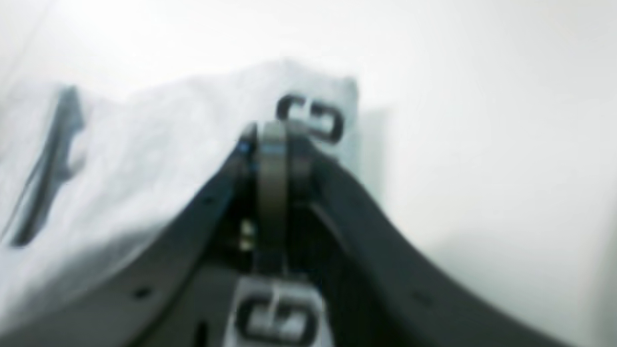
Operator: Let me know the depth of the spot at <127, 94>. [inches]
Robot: 10.3 in
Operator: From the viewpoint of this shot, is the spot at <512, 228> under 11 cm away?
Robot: No
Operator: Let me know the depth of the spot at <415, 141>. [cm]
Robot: 21.2 cm
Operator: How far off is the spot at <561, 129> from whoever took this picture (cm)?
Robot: 19.8 cm
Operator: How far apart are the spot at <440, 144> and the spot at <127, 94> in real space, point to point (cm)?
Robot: 21.8 cm
